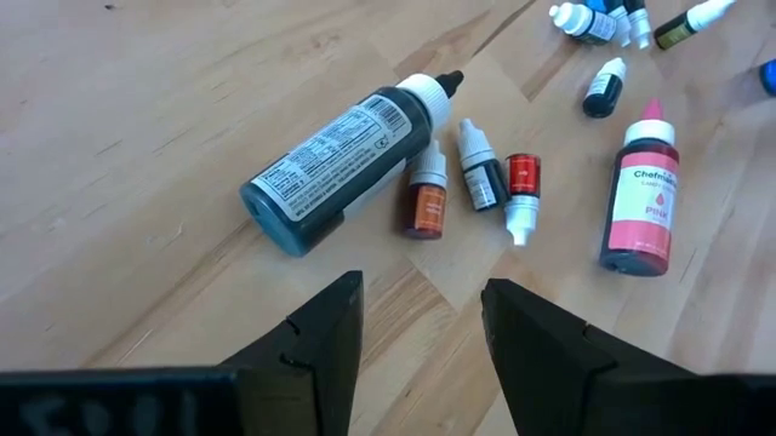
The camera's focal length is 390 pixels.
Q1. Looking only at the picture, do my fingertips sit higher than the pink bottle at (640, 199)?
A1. No.

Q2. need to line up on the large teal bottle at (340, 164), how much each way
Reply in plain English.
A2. 3 cm to the left and 2 cm up.

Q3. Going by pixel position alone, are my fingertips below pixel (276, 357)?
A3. No.

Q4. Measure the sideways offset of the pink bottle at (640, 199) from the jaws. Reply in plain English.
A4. 14 cm to the right, roughly.

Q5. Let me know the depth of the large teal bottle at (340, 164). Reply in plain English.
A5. It's 15 cm away.

